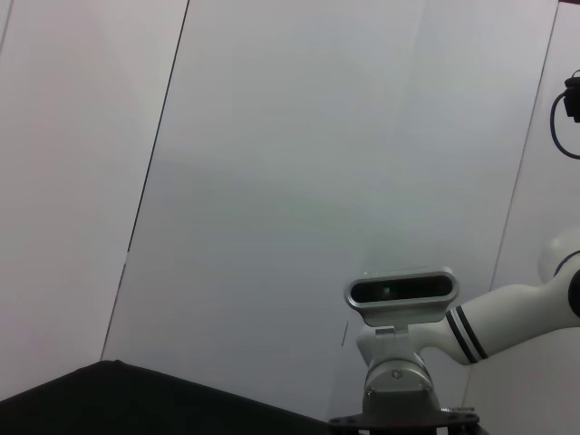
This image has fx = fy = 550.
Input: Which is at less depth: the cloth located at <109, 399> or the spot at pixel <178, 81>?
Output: cloth located at <109, 399>
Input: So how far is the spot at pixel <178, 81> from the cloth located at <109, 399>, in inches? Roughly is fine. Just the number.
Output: 20
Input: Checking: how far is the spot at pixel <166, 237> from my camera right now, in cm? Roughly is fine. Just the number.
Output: 89
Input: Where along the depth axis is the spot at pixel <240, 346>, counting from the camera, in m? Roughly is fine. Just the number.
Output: 0.87
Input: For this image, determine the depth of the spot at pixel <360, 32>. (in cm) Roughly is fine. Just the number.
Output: 88
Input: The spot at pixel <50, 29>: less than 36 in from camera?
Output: Yes
